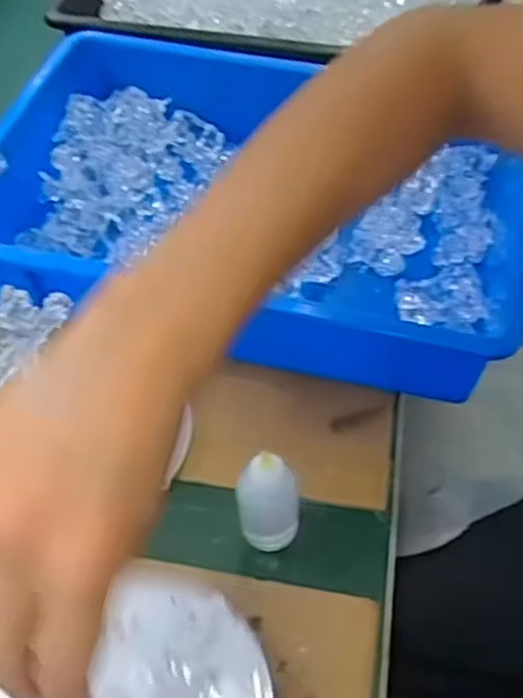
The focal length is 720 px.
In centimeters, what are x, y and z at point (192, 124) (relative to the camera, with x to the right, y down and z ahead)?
(-6.3, -20.6, 65.9)

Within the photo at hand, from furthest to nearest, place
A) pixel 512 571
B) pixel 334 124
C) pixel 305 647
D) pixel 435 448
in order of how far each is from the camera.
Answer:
1. pixel 435 448
2. pixel 512 571
3. pixel 305 647
4. pixel 334 124

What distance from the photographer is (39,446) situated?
0.715 ft

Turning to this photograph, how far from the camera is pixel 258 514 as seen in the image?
42.6cm

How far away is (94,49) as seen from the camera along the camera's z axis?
63.4 cm

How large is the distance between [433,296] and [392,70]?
26.7cm

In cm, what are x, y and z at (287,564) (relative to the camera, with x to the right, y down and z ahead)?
(1.7, 13.7, 45.7)

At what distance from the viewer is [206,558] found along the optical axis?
18.27 inches

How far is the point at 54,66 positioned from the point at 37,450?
500 mm

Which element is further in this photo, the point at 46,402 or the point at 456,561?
the point at 456,561

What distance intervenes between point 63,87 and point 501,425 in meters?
0.805

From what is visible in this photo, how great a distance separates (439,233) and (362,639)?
33.2 centimetres

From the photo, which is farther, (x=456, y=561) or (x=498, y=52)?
(x=456, y=561)

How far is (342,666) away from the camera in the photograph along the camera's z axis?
0.415m

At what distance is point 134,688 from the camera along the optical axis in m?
0.335

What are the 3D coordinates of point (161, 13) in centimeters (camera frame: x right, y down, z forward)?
(-9.6, -32.4, 69.4)

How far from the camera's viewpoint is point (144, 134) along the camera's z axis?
0.647 meters

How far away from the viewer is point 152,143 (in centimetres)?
64.4

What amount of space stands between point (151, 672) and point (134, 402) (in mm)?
175

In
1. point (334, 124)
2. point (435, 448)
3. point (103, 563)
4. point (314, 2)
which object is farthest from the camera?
point (435, 448)

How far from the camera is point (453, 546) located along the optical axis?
0.600 m

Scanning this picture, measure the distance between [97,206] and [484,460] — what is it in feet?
2.471

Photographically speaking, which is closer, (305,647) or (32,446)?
(32,446)
